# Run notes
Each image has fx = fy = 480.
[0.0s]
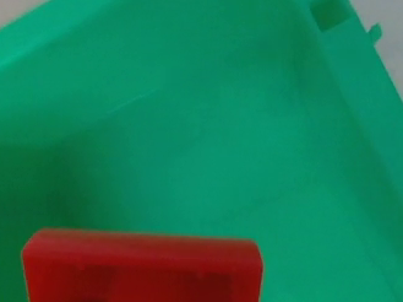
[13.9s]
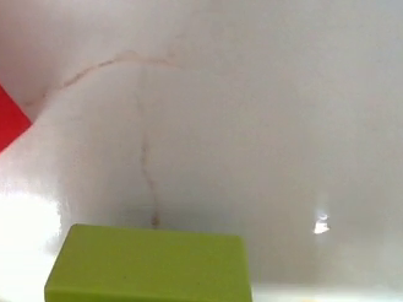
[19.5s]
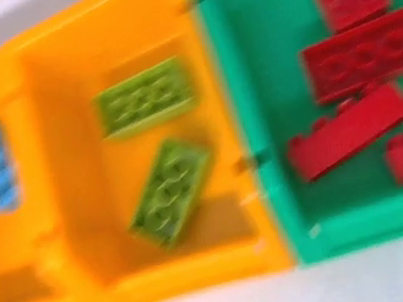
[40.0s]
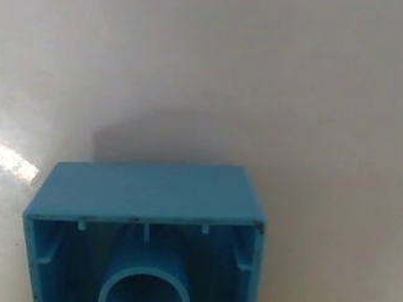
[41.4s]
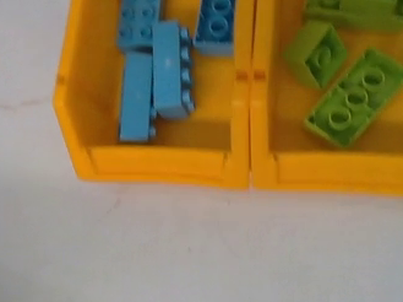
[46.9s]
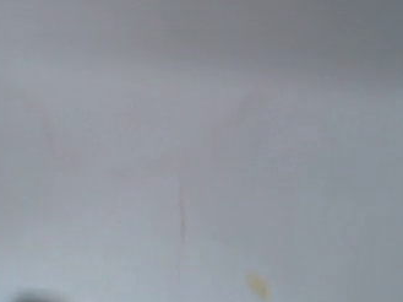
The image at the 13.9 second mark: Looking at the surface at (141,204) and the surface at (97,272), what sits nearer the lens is the surface at (97,272).
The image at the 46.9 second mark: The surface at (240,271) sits 9.3 in from the camera.
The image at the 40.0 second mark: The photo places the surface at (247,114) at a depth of 3.3 in.
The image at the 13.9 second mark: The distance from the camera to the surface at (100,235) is 3.4 in.
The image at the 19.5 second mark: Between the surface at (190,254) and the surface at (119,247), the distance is 2.2 in.
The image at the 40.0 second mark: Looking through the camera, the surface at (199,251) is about 3.2 in away.
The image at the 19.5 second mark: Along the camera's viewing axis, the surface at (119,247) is 12.4 in out.
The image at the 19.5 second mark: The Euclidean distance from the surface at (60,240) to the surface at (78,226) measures 0.8 in.
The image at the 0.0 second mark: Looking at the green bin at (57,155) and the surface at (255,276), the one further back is the green bin at (57,155).
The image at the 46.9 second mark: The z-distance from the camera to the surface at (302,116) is 9.2 in.
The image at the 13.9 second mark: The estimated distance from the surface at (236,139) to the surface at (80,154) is 1.3 in.
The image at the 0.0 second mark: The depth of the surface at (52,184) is 7.4 in.
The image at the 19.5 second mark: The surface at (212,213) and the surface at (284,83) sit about 3.7 in from each other.
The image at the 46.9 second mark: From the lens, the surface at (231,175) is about 9.3 in away.
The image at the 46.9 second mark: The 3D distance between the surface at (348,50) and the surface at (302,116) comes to 1.4 in.
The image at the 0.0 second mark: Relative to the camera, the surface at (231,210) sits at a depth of 7.1 in.
